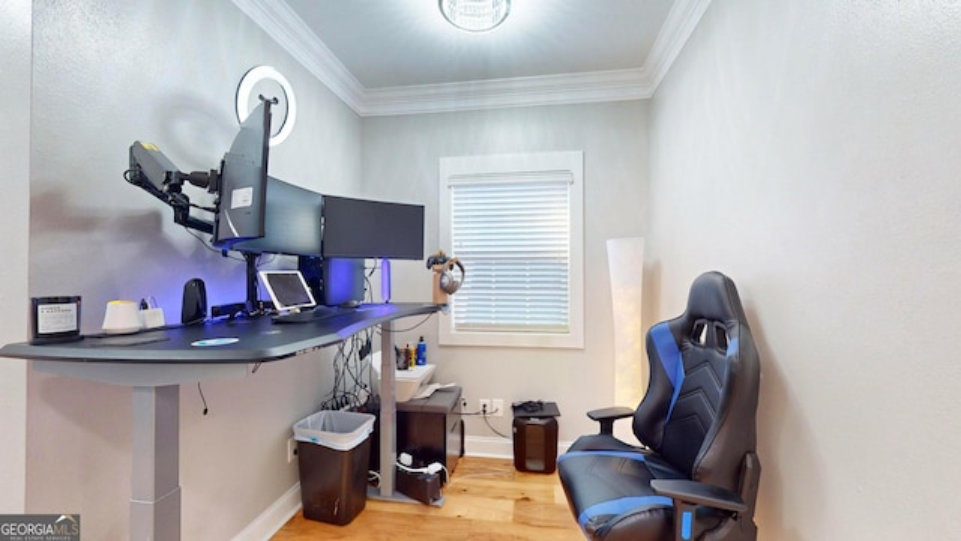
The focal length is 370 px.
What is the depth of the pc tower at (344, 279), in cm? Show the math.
Endpoints: (344, 258), (344, 303)
True size: about 25.3 cm
Size in pixels = 303 - 258 = 45 px
Distance from the camera = focal length * true size / size in pixels = 370 * 25.3 / 45 = 208.0 cm
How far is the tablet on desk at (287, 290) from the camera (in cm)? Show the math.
Endpoints: (258, 271), (316, 305)
True size: about 28.7 cm
Size in pixels = sqrt((316 - 258)^2 + (305 - 271)^2) = 67 px
Distance from the camera = focal length * true size / size in pixels = 370 * 28.7 / 67 = 158.5 cm
